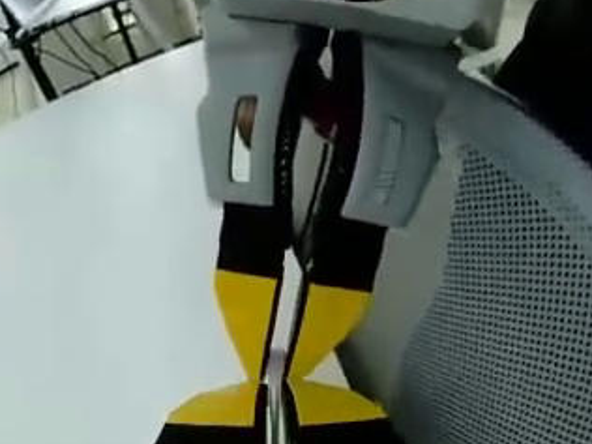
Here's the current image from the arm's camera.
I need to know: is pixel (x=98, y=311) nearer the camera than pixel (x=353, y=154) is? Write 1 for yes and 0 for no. 0
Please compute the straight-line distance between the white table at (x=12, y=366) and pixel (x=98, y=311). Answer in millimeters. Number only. 111
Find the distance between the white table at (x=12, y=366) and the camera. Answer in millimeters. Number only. 289
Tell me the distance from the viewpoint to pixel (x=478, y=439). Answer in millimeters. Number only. 208
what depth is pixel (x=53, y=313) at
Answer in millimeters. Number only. 325
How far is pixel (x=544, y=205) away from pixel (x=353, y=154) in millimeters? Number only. 113
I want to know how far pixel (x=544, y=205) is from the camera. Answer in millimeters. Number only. 167
